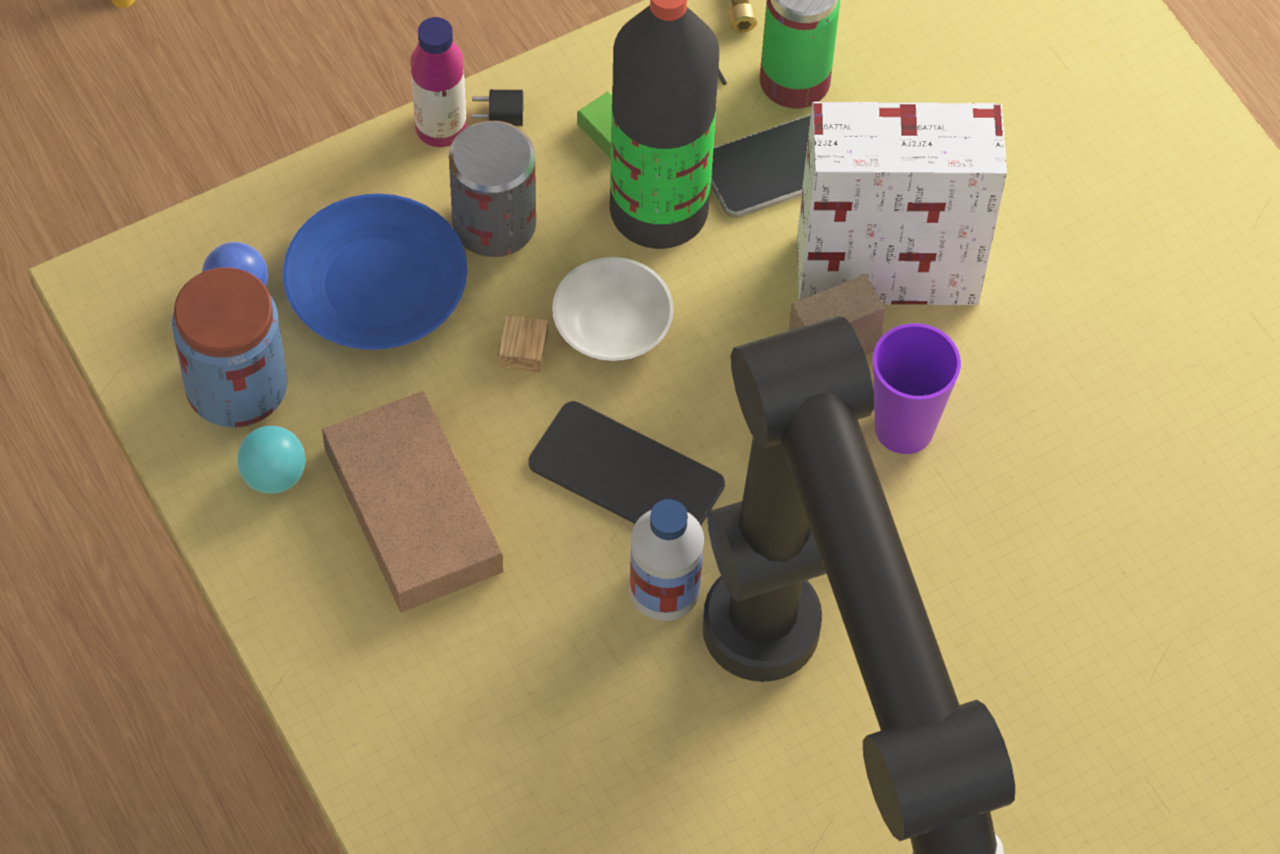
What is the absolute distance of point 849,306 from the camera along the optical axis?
2.724 m

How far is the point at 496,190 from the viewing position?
273.0cm

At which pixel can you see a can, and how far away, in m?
[493,188], 2.730 m

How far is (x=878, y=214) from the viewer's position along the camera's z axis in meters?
2.683

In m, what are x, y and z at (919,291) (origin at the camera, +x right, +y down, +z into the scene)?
(0.242, -0.117, 2.789)

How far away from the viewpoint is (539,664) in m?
2.632

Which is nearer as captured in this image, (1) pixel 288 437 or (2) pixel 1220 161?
(1) pixel 288 437

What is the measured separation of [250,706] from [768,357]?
49.92 inches

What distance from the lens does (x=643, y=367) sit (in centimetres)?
277.2

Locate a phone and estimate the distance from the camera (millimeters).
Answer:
(621, 466), 2715 millimeters

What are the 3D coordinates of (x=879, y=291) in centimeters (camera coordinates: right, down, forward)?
(20.7, -11.7, 278.9)

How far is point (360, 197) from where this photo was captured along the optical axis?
9.261 feet

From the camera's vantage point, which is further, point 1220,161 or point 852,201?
point 1220,161

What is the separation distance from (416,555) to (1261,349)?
0.758 meters

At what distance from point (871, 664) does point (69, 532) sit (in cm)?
149.2

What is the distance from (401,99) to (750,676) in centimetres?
130.8

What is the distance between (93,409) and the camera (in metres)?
3.520

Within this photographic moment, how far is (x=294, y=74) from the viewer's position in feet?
12.286

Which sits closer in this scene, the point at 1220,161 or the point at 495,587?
the point at 495,587
